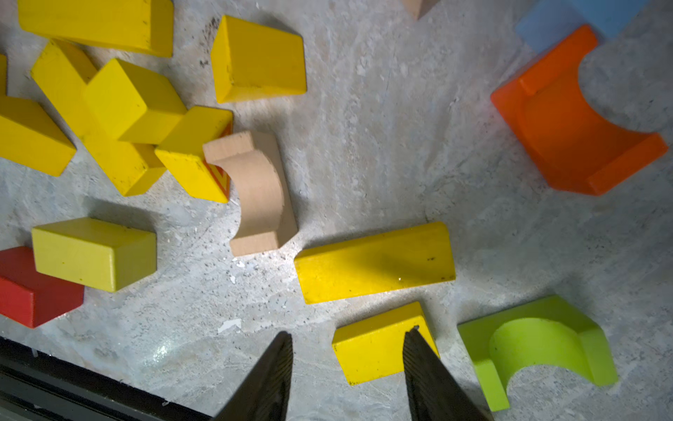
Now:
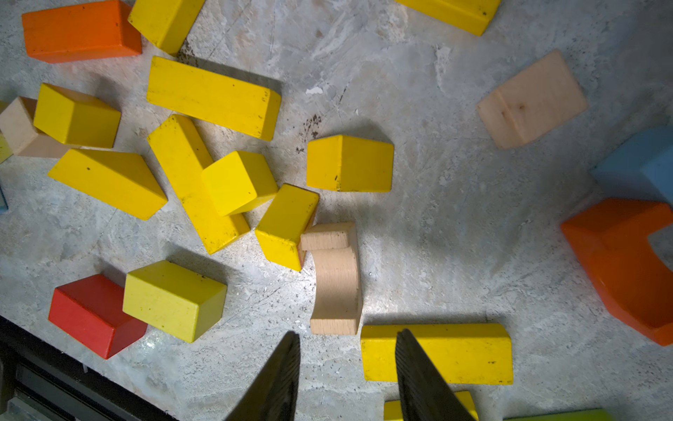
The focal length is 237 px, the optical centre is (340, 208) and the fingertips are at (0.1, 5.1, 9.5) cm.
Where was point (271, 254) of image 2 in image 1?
[188, 185]
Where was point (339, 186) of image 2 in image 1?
[232, 78]
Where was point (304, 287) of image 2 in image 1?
[235, 221]
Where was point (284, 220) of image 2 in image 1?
[189, 138]
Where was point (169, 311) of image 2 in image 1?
[84, 261]
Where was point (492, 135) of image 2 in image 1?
[405, 4]
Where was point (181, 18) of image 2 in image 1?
out of view
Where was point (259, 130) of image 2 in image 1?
[147, 38]
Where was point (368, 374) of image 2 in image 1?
[307, 296]
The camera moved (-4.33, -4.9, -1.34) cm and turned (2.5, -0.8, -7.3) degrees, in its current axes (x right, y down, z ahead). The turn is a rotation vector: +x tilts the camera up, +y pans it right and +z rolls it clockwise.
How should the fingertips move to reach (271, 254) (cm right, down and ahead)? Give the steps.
Same point in image 1: (188, 185)
Lens distortion: small
Corrected for the turn = (188, 185) rotated by (-2.5, 0.8, 7.3) degrees = (197, 177)
Parallax in y = 177 - 254 = -77 px
Pixels from centre = 177 - 208 = -31 px
Depth = (focal length * move down - pixels from centre * move ahead) / parallax = (237 * (-4.9) - (-31) * (-1.34)) / (-77) = (-1161.3 - 41.54) / (-77) = -1202.84 / (-77) = 15.6 cm
Right of the camera ~ -4.6 cm
Down from the camera ~ 2.8 cm
Offset = (right, down, depth) - fingertips = (-4.6, 2.8, 15.6) - (0.1, 5.1, 9.5) = (-4.7, -2.3, 6.1) cm
Is that point where the fingertips would close? no
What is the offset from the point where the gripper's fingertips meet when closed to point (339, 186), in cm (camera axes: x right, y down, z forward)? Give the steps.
Same point in image 1: (232, 78)
Lens distortion: small
Corrected for the turn = (232, 78) rotated by (-2.5, 0.8, 7.3) degrees = (255, 80)
Parallax in y = 80 - 186 = -106 px
Pixels from centre = 80 - 208 = -128 px
Depth = (focal length * move down - pixels from centre * move ahead) / parallax = (237 * (-4.9) - (-128) * (-1.34)) / (-106) = (-1161.3 - 171.52) / (-106) = -1332.82 / (-106) = 12.6 cm
Right of the camera = (x - centre x) * depth / focal length = (339 - 340) * 12.6 / 237 = -0.1 cm
Down from the camera = (y - centre y) * depth / focal length = (186 - 208) * 12.6 / 237 = -1.2 cm
Offset = (right, down, depth) - fingertips = (-0.1, -1.2, 12.6) - (0.1, 5.1, 9.5) = (-0.2, -6.3, 3.1) cm
Is that point where the fingertips would close? no
